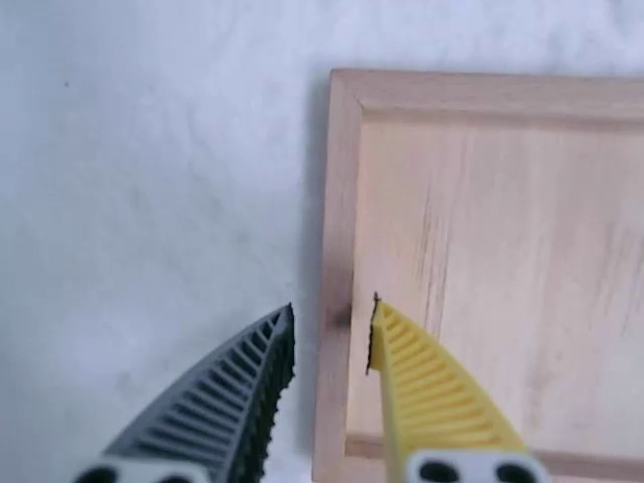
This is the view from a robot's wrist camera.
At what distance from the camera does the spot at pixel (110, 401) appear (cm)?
The depth is 14.4 cm.
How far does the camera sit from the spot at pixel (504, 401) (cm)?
The spot at pixel (504, 401) sits about 13.7 cm away.
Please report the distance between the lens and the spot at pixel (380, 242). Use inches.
Depth: 5.2 in.
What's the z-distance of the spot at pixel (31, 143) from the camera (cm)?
Approximately 13.4 cm.
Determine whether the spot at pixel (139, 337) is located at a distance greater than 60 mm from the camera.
Yes
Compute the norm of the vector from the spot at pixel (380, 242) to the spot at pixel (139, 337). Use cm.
Best guess: 8.0 cm.
